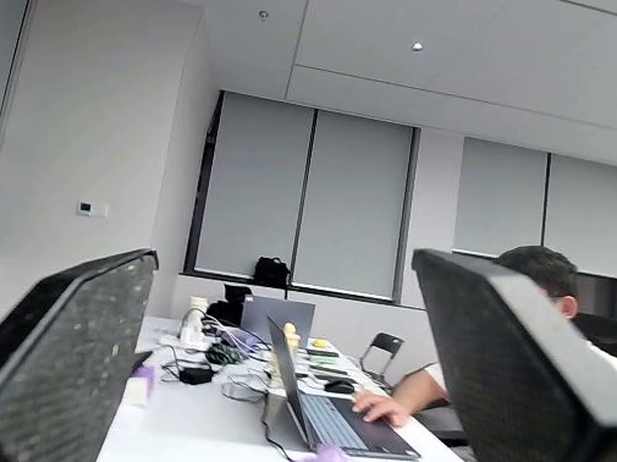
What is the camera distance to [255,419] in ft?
2.791

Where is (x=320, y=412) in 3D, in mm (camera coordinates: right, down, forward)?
(30, 456, 925)

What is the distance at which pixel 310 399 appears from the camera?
102.0 centimetres

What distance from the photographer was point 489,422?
7.1 centimetres

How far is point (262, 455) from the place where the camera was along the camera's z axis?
0.690 metres

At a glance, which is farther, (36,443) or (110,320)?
(110,320)

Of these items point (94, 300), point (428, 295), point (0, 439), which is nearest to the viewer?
point (0, 439)

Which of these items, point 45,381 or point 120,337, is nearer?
point 45,381

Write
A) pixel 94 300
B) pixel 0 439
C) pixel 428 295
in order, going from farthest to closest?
pixel 428 295, pixel 94 300, pixel 0 439

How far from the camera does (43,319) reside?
0.197 ft

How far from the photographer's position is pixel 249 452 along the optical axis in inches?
27.27

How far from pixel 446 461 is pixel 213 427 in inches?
19.58

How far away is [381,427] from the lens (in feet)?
2.952

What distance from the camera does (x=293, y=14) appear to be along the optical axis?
7.666ft

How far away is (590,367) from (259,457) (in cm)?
75.6

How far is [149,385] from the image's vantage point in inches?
33.78

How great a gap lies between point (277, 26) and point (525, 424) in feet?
9.120

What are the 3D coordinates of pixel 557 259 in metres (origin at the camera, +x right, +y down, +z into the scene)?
(0.648, 0.075, 0.992)

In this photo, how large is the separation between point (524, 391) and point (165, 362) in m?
1.264

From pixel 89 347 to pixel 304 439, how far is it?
2.693ft

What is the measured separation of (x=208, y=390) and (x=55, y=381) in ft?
3.442

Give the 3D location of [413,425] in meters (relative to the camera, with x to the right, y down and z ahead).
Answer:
(0.266, 0.495, 0.946)

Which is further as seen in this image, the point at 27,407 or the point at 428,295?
the point at 428,295
